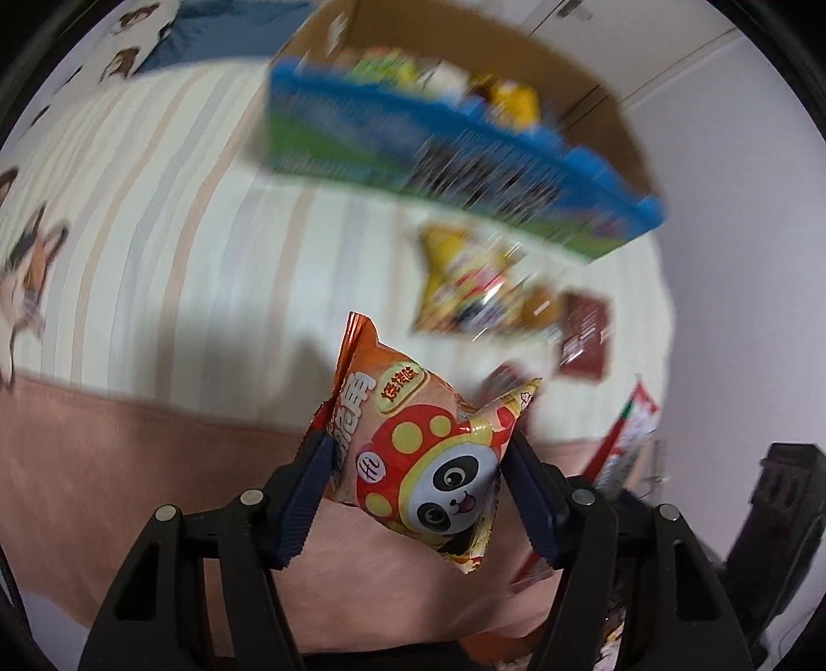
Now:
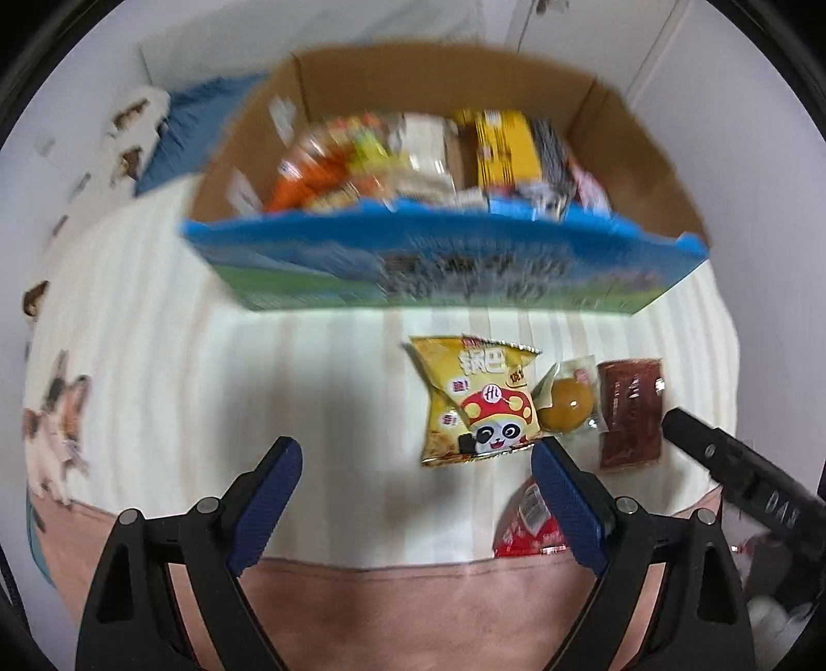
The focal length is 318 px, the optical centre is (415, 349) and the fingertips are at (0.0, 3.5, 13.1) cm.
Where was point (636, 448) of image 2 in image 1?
[584, 365]
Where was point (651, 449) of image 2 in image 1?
[594, 372]
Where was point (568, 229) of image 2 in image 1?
[567, 165]
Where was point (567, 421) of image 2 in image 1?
[535, 321]
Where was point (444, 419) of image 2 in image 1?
[435, 298]
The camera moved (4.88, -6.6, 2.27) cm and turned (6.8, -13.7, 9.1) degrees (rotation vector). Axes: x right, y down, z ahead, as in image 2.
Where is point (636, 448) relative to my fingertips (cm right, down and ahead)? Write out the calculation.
Match in image 1: (584, 365)
Lens distortion: too large to triangulate
Estimated depth ≈ 19.7 cm
Right of the camera ≈ 17.5 cm
Down from the camera ≈ 7.8 cm
From the fingertips = (right, down, depth) - fingertips = (17.5, 7.8, 19.7) - (0.0, 3.5, 13.1) = (17.5, 4.3, 6.6) cm
Is that point where the fingertips would close? no
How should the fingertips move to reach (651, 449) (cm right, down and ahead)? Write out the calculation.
Match in image 1: (594, 372)
Lens distortion: too large to triangulate
Estimated depth ≈ 19.5 cm
Right of the camera ≈ 19.1 cm
Down from the camera ≈ 8.1 cm
From the fingertips = (right, down, depth) - fingertips = (19.1, 8.1, 19.5) - (0.0, 3.5, 13.1) = (19.1, 4.6, 6.4) cm
Is that point where the fingertips would close? no
